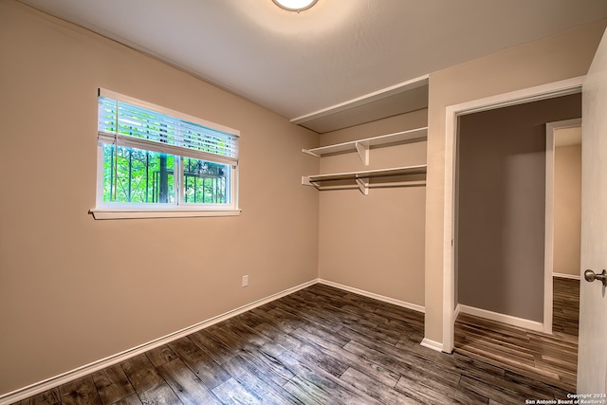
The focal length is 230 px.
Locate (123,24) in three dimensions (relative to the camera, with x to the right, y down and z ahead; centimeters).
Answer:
(-122, -121, 158)

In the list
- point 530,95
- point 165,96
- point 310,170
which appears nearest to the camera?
point 530,95

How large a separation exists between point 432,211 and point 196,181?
2259 millimetres

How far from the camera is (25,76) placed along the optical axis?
1.45 meters

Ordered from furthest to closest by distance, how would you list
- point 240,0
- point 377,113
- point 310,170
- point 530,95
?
point 310,170
point 377,113
point 530,95
point 240,0

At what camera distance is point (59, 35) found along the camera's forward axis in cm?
156

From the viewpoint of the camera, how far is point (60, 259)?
156 cm

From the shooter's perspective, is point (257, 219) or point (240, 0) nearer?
point (240, 0)

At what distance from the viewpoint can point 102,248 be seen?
1723 mm

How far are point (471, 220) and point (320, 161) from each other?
2198 mm

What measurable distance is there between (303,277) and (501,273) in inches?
94.6

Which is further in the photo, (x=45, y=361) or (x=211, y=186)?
(x=211, y=186)

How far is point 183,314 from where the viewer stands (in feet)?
7.16

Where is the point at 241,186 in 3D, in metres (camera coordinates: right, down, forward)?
(-0.70, -0.18, 2.64)

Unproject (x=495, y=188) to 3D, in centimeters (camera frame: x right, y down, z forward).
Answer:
(218, -16, 264)

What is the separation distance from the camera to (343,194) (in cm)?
346

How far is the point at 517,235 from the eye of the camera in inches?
99.2

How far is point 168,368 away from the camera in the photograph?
5.69 ft

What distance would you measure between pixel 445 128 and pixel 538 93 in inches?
22.8

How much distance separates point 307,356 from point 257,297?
110 centimetres

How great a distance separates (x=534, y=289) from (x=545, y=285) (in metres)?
0.11

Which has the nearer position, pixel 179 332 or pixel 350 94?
pixel 179 332

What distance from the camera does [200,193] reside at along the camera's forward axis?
239 centimetres
